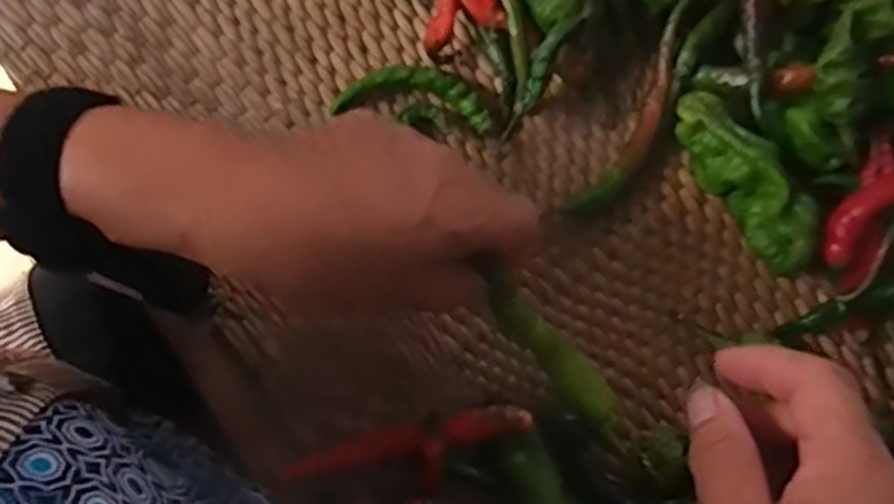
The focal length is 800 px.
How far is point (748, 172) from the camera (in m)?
0.360
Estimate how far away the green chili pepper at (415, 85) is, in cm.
40.0
